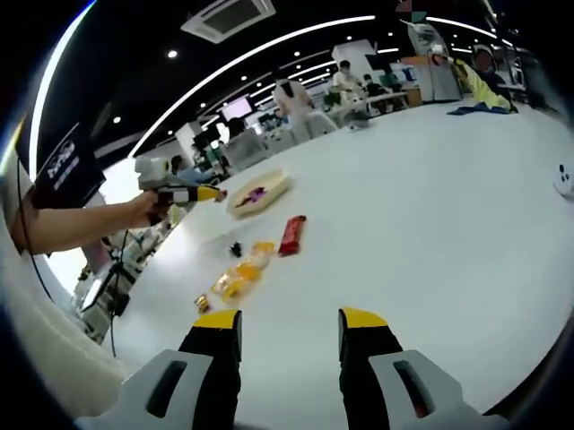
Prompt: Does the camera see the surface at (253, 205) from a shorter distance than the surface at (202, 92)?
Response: Yes

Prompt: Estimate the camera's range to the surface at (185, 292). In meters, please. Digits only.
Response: 0.33

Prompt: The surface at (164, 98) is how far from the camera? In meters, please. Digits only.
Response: 2.91

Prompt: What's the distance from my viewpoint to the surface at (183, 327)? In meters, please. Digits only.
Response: 0.24

